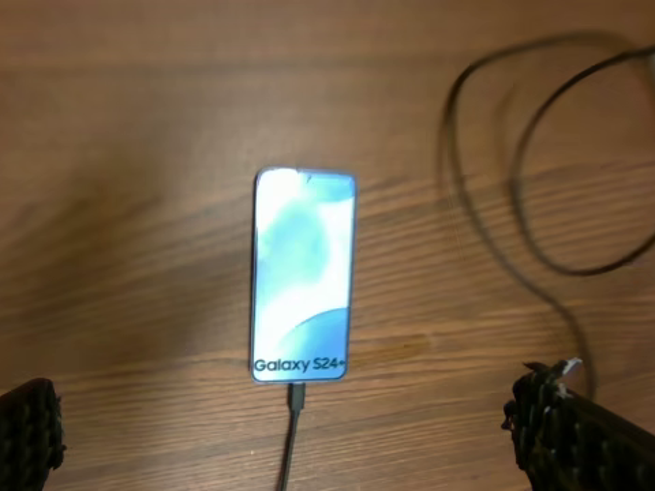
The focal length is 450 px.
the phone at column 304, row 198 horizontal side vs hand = Right
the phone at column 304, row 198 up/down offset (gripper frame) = 3.9 centimetres down
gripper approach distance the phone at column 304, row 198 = 23.7 centimetres
